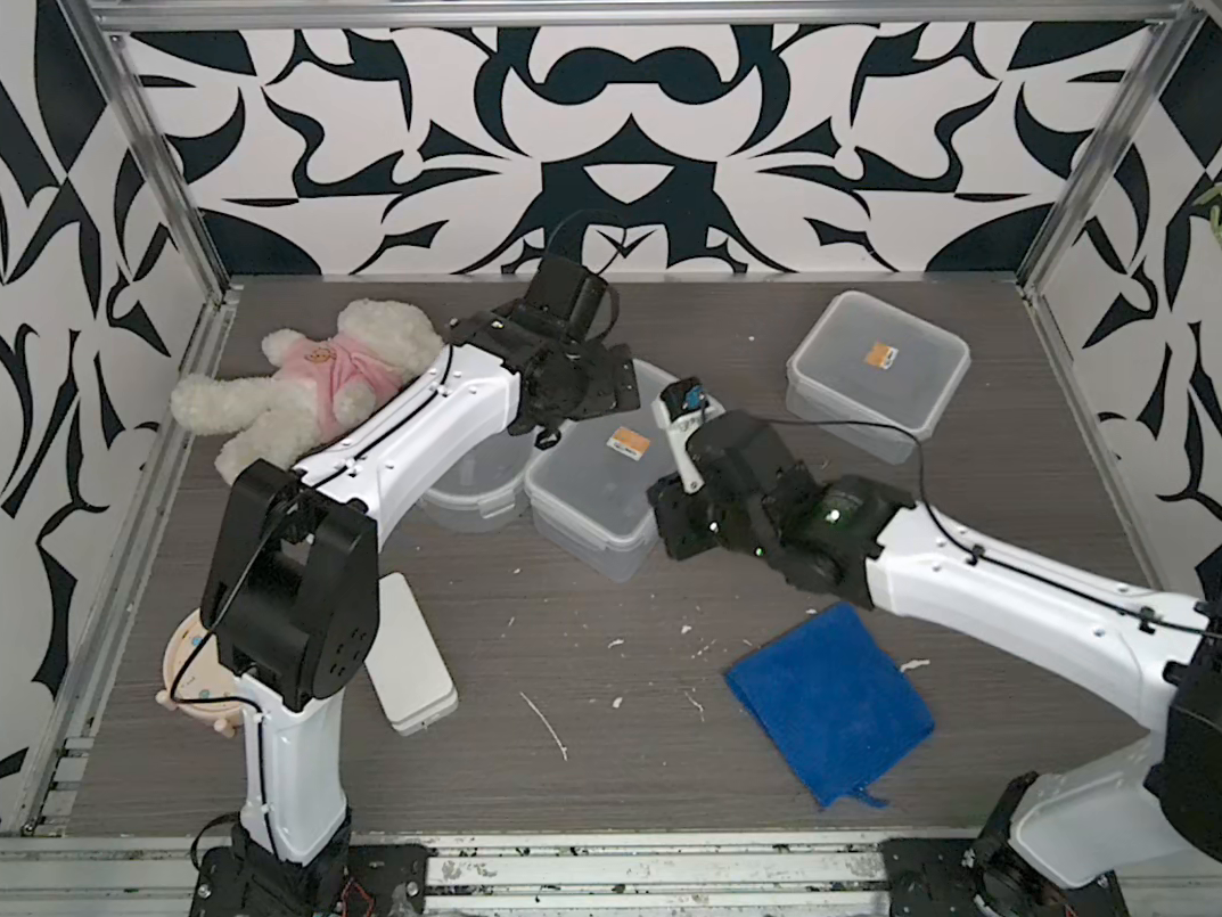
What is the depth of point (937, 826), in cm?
80.6
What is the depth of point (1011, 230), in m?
1.212
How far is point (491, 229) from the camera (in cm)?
120.1
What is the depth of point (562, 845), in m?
0.783
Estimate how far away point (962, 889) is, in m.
0.746
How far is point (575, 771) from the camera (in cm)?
82.5
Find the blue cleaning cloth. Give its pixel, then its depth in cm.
(836, 702), 85.1 cm
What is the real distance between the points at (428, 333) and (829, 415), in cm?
49.7
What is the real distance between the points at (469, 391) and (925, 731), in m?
0.562
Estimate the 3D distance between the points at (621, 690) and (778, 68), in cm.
72.5
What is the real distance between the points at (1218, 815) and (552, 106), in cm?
91.1
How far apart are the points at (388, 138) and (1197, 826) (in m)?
1.014
